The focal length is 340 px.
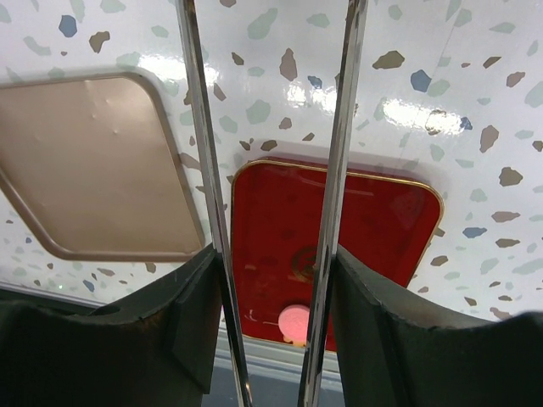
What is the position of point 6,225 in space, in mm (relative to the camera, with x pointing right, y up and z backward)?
(-298, -19, -362)

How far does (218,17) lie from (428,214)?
0.694 ft

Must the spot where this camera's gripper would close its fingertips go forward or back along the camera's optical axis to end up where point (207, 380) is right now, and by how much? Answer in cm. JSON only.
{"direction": "back", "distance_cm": 4.0}

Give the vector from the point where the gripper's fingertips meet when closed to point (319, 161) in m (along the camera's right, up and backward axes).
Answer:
(0.034, 0.055, -0.117)

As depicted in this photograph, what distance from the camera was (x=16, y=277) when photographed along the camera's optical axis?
16.45 inches

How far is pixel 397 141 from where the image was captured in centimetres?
24.8

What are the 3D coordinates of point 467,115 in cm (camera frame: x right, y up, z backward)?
(13.2, 6.5, -23.1)

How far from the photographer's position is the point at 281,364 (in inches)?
17.81

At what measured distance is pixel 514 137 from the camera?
9.27 inches

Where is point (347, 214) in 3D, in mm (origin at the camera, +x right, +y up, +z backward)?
(60, -5, -291)

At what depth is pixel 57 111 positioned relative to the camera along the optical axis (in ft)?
0.880

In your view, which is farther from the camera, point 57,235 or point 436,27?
point 57,235

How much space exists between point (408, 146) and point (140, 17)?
0.208 m

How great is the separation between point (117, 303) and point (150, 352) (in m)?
0.025

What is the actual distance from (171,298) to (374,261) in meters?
0.266

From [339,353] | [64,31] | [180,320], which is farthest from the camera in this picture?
[64,31]

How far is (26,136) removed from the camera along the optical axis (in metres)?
0.286

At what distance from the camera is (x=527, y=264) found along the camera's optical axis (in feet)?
0.989

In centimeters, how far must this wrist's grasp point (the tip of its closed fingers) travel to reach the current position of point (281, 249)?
17.8

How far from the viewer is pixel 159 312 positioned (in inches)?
2.77

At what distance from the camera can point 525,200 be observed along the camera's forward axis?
0.864ft

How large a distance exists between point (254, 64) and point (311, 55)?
40mm

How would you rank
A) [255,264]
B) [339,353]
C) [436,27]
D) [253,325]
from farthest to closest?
[253,325]
[255,264]
[436,27]
[339,353]

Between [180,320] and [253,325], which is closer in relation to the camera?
[180,320]

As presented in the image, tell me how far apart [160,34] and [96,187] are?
159mm

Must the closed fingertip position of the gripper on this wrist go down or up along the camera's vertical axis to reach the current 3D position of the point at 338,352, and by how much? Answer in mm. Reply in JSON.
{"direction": "down", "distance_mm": 32}

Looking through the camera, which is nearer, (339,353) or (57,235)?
(339,353)
